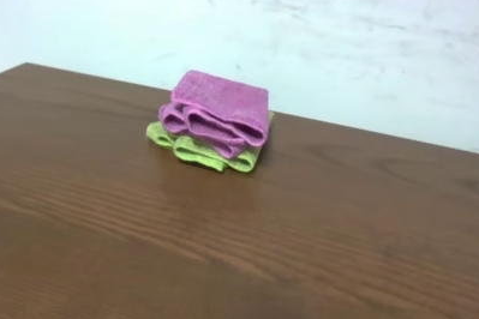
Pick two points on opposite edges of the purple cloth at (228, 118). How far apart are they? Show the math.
Real span ~ 11.5 cm
Edge pixels: (169, 103), (268, 129)
Span in pixels = sqrt((268 - 169)**2 + (129 - 103)**2) = 102 px
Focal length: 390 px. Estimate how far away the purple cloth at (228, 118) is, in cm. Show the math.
Distance from the camera = focal length * real span / span in pixels = 390 * 11.5 / 102 = 44.0 cm
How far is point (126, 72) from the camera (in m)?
0.69
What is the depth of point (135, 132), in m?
0.52
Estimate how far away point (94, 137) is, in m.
0.50
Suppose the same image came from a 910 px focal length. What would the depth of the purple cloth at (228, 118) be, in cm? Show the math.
Distance from the camera = focal length * real span / span in pixels = 910 * 11.5 / 102 = 102.6 cm
